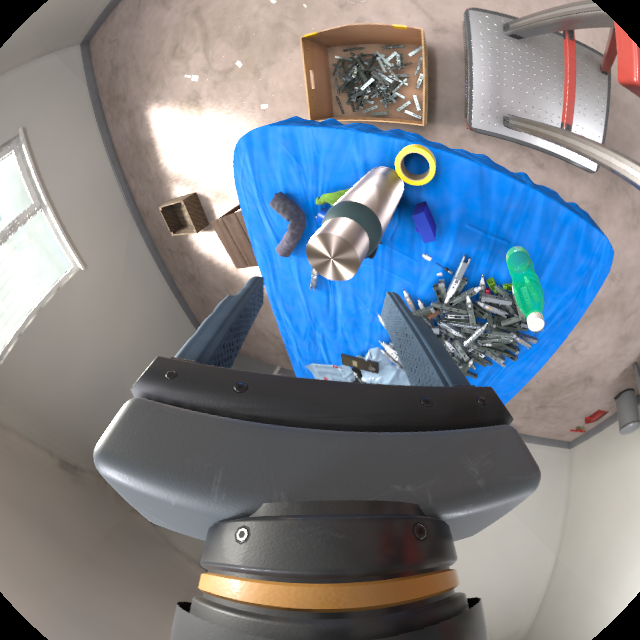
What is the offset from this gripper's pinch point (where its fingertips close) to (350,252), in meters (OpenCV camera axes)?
(0.030, -0.055, 0.064)

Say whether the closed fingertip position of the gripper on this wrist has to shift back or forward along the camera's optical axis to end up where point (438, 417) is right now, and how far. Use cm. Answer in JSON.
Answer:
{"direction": "back", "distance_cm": 14.0}

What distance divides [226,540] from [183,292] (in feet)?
11.201

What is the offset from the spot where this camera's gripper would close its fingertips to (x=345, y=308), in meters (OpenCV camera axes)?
(0.077, -0.017, 0.586)

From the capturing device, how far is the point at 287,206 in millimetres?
559

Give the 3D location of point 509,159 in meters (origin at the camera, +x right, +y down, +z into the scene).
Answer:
(0.835, -0.708, 0.732)

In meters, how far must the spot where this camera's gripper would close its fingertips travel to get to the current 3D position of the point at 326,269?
0.106

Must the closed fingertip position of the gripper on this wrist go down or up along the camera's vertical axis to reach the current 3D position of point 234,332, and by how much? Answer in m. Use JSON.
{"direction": "down", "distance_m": 0.026}

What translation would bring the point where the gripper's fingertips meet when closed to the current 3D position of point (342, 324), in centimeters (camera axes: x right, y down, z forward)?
(7.3, 3.4, 65.0)

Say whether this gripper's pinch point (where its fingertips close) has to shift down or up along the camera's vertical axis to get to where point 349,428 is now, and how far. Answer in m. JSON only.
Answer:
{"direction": "down", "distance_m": 0.048}

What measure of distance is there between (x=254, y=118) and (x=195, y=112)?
1.615ft

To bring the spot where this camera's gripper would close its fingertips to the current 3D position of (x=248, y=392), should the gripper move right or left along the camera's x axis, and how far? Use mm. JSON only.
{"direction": "left", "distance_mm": 25}

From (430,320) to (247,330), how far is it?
0.613 m

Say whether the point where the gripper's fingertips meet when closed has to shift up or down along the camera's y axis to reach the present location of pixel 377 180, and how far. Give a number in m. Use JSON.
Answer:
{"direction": "up", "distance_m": 0.211}

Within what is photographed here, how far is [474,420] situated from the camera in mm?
66

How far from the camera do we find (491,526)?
5.040 ft

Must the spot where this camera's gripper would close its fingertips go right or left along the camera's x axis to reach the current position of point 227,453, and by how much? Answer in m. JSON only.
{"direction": "left", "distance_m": 0.025}

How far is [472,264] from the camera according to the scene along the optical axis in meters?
0.499

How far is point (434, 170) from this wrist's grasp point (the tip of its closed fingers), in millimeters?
350

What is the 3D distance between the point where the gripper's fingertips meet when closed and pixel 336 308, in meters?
0.606
